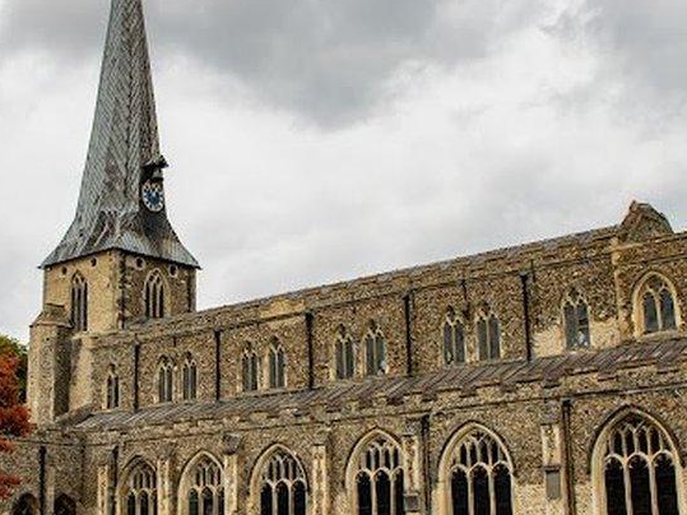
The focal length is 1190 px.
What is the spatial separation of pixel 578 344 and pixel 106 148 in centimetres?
2979

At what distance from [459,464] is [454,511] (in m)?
1.34

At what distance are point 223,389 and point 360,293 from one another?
24.2ft

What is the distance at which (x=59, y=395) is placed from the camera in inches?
2044

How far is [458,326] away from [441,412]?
19.9 ft

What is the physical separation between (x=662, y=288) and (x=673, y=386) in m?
6.44

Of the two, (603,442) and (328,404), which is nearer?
(603,442)

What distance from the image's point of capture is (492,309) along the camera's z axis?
3870 cm

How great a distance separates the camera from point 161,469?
133 ft

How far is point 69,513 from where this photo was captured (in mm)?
43342

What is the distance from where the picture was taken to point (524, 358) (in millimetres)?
37588

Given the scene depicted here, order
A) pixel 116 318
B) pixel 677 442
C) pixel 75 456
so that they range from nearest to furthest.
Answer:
pixel 677 442, pixel 75 456, pixel 116 318

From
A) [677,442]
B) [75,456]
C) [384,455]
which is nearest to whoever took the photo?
[677,442]

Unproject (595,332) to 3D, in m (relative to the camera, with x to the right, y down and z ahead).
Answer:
(7.57, 2.25, 36.34)

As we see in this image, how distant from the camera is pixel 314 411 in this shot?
36893 mm

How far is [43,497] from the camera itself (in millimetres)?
42149

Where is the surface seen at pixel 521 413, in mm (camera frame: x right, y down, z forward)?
(4749, 4169, 32095)

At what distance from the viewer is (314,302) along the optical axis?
4363 cm

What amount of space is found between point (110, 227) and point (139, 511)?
17342mm

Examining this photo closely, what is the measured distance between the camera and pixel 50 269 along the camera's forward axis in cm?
5559

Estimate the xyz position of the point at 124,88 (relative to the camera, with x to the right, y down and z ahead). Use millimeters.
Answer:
(-11013, -8491, 59329)

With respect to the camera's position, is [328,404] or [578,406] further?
[328,404]
